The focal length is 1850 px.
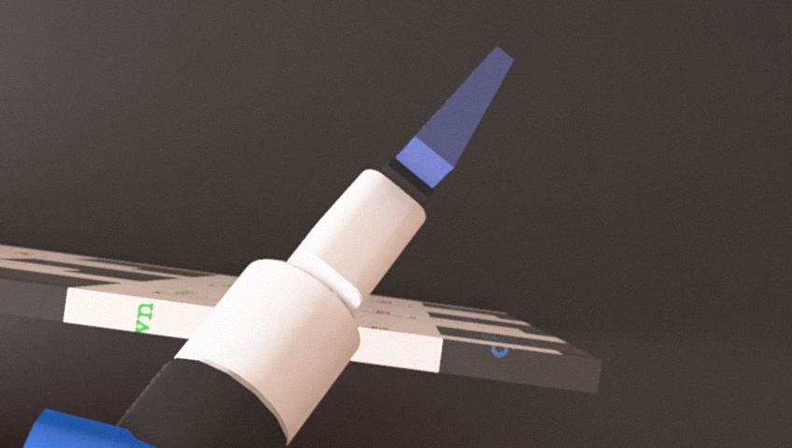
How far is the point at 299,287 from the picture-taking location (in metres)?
0.792

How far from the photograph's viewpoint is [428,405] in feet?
6.692

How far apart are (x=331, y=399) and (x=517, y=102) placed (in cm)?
38.9

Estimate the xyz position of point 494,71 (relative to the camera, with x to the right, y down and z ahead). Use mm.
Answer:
(46, -71, 854)

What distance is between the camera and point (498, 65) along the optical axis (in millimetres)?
858

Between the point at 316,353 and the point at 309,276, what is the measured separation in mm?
34

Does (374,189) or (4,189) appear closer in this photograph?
(374,189)

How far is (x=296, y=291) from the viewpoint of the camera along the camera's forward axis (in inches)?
31.12

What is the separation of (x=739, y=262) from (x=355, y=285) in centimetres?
131.4

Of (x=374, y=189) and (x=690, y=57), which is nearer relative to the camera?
(x=374, y=189)

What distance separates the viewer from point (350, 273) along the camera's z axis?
0.791m

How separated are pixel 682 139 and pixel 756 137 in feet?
0.272

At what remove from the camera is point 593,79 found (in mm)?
2047

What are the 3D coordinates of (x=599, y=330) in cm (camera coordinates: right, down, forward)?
(22.4, 11.8, 204.1)

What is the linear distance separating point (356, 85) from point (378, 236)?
1254 millimetres

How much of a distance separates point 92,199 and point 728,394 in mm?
734

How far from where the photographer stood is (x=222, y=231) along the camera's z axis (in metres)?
2.044

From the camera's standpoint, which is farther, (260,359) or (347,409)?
(347,409)

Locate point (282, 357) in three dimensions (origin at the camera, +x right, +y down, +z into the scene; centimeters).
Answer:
(-4.8, 5.6, 77.6)

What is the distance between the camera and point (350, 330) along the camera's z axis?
0.801m

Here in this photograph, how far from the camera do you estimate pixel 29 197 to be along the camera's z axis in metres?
2.044
